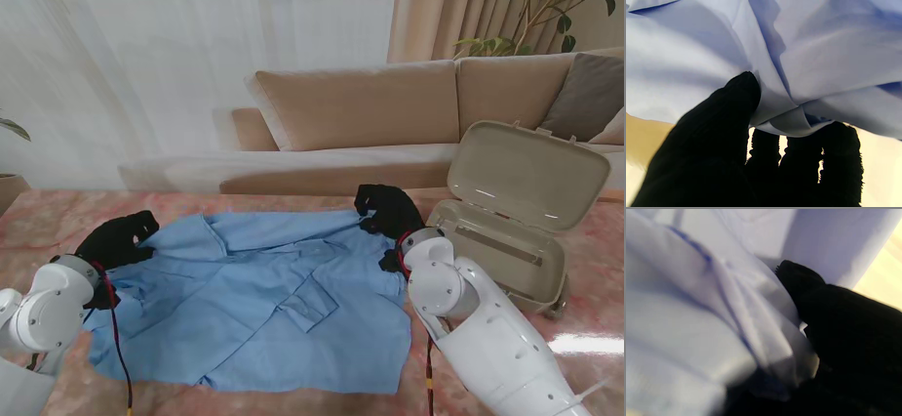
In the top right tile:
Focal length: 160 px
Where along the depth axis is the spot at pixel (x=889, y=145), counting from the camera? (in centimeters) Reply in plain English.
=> Roughly 37.6 centimetres.
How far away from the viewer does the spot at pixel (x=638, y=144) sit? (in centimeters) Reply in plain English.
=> It's 36.4 centimetres away.
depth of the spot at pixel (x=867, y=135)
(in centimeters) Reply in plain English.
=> About 38.3 centimetres from the camera.
